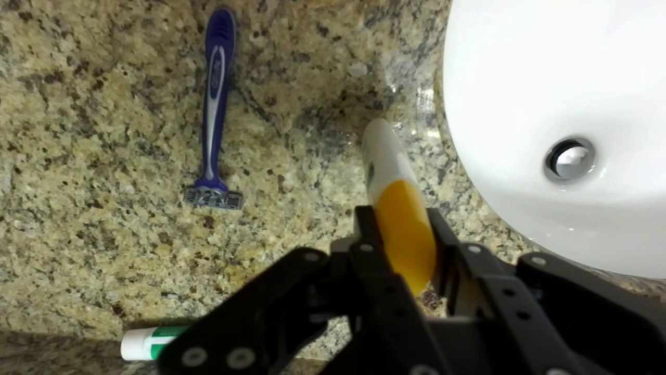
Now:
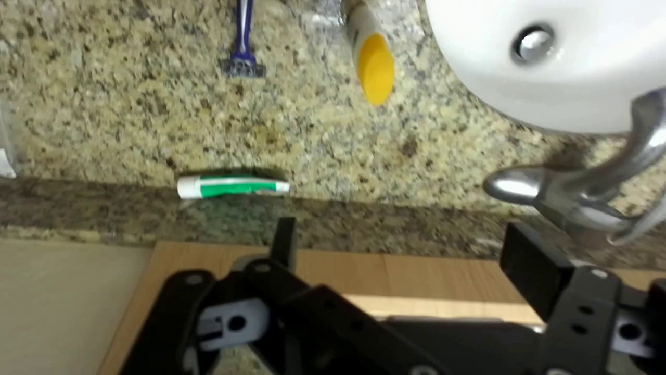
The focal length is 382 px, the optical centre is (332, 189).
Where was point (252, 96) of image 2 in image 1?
[225, 230]
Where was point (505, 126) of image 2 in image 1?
hidden
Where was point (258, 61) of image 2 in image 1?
[232, 188]
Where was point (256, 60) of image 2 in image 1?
[229, 187]
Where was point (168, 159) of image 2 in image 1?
[116, 305]
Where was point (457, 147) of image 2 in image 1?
hidden
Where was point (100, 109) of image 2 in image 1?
[31, 242]
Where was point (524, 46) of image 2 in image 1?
[561, 162]
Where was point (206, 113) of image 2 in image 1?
[165, 250]
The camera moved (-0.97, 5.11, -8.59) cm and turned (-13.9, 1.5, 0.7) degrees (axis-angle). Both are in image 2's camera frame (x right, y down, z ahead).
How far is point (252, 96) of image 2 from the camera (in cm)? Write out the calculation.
Match in image 1: (225, 230)
Lens distortion: small
Corrected for the turn = (225, 230) rotated by (13.9, -1.5, -0.7) degrees = (214, 138)
Disparity in y = 138 - 96 = 42 px
Pixels from centre = 138 - 189 = -51 px
Depth = (focal length * move down - pixels from centre * move ahead) / disparity = (382 * 5.11 - (-51) * (-8.59)) / 42 = (1952.02 - 438.09) / 42 = 1513.93 / 42 = 36.0 cm
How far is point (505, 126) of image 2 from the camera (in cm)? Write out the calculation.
Match in image 1: hidden, so can't triangulate
Depth ≈ 39.1 cm
